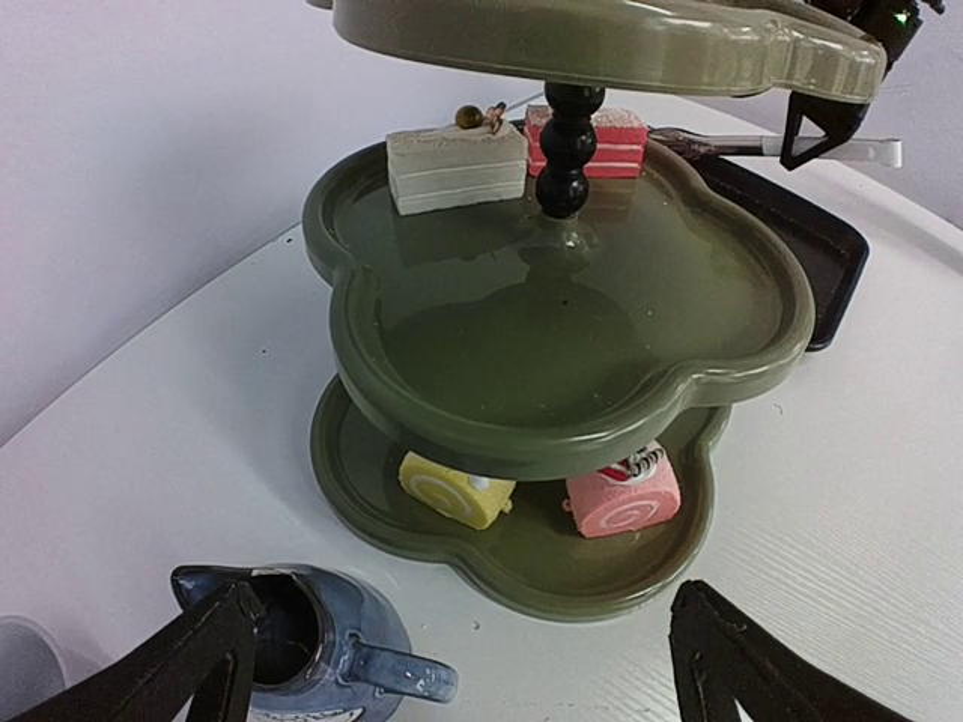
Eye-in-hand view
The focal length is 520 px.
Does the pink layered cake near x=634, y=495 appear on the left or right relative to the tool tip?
Right
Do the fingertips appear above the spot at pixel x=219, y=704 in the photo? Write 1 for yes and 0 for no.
1
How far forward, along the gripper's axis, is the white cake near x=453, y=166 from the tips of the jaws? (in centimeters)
19.7 cm
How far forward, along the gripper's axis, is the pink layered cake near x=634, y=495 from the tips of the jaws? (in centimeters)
12.4 cm
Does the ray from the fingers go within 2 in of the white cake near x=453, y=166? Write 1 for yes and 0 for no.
0
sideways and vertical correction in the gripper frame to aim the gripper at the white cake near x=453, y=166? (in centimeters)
Left 0.7 cm, then up 6.7 cm
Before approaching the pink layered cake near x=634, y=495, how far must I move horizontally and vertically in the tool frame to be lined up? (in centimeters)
Right 8.2 cm, then down 7.7 cm
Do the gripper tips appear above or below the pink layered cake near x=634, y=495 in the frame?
Below
